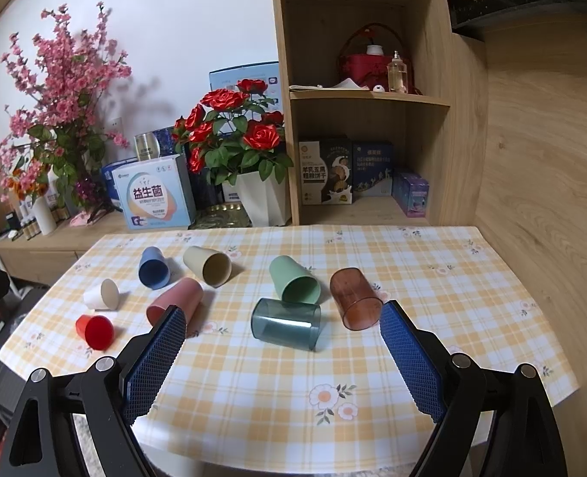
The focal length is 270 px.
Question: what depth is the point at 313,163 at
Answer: 33.0 inches.

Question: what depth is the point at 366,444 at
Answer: 9.4 inches.

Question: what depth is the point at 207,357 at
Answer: 14.5 inches.

